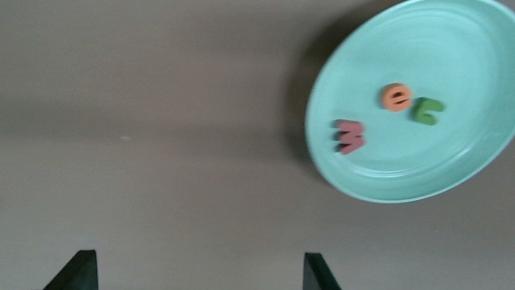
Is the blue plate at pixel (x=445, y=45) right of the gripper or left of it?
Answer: right
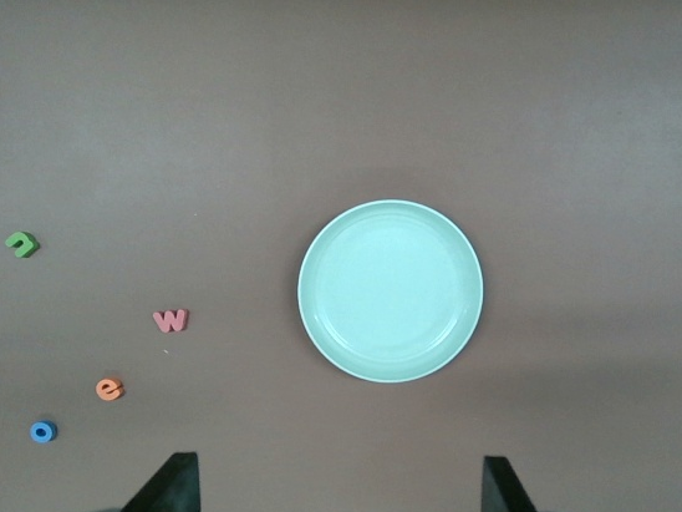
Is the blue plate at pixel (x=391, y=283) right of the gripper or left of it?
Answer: right
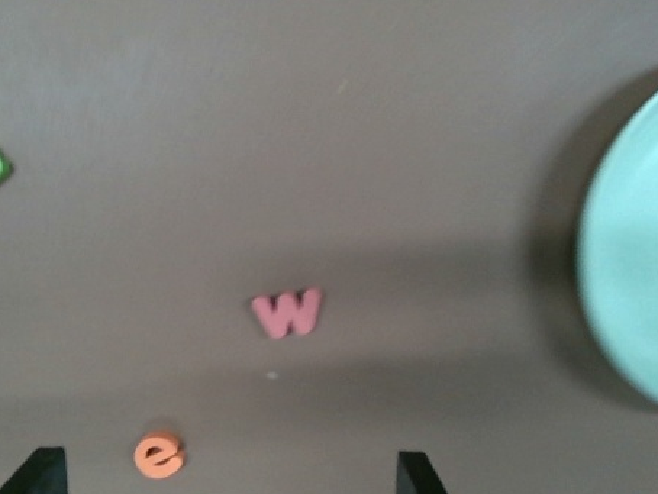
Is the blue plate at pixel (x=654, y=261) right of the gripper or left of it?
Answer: right
